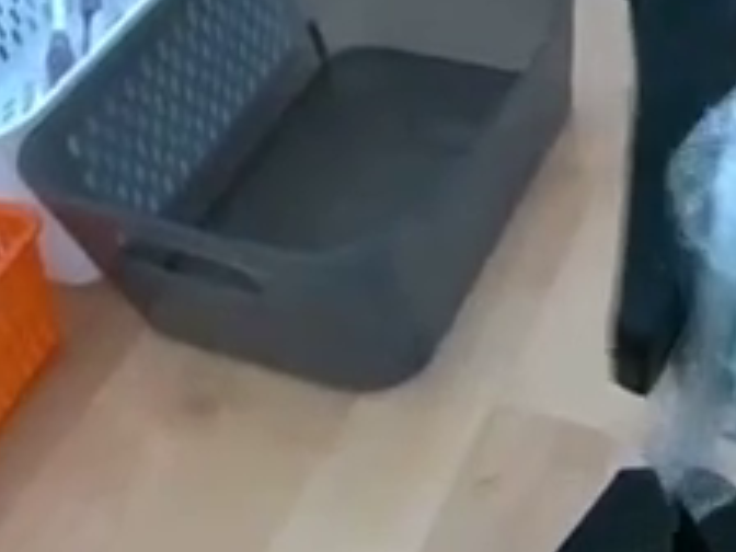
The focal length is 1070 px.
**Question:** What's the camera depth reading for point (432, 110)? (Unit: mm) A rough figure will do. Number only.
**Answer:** 465

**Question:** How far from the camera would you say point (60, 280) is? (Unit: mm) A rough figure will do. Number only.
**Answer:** 432

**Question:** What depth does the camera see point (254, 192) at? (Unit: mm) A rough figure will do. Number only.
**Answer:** 455

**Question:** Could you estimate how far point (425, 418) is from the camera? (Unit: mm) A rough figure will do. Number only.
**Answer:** 364

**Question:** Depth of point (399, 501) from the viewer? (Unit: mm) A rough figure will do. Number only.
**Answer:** 346

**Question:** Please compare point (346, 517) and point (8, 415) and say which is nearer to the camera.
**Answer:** point (346, 517)

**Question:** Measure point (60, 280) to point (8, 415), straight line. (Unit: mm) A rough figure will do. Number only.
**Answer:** 56

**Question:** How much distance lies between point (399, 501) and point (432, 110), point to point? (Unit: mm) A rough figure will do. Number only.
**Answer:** 188

